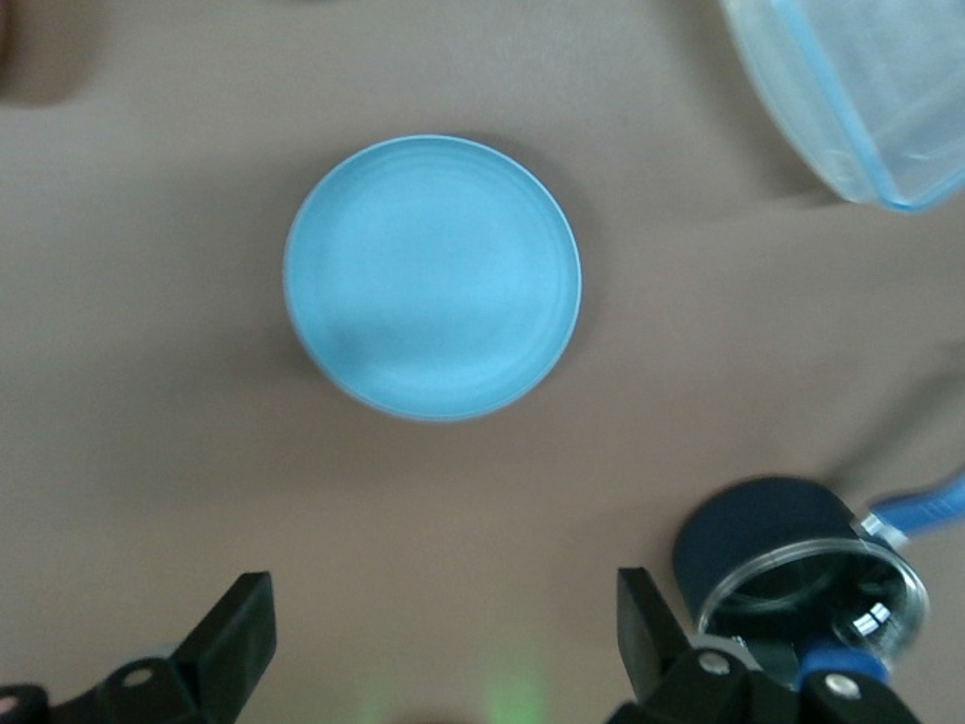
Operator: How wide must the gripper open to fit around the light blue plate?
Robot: About 0.207 meters.
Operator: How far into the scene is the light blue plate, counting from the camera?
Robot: About 0.416 meters.
